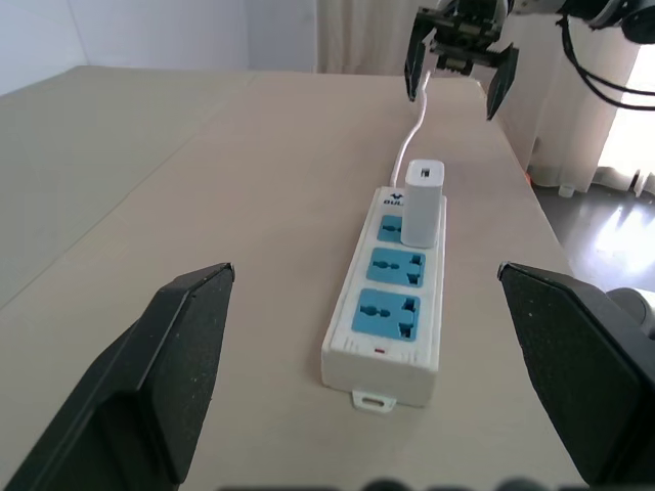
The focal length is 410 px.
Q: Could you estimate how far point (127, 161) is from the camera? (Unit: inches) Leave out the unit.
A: 18.3
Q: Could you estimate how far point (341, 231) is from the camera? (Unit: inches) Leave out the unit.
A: 13.4
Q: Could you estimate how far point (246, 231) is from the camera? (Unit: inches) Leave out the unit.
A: 13.6
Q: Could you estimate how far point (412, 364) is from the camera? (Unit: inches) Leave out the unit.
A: 7.6
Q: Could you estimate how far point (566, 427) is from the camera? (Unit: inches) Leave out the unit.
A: 2.9
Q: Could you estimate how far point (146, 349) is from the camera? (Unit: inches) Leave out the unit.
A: 2.5
